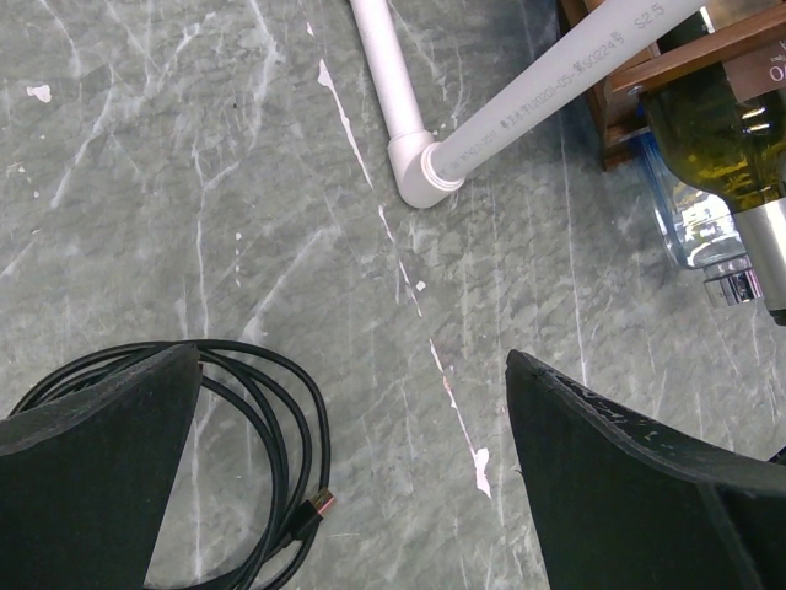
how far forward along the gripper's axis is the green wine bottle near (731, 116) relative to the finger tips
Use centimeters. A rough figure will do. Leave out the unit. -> 17
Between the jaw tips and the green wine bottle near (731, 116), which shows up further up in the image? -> The green wine bottle near (731, 116)
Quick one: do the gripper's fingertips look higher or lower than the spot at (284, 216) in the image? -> Lower
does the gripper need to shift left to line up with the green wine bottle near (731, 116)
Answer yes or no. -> No
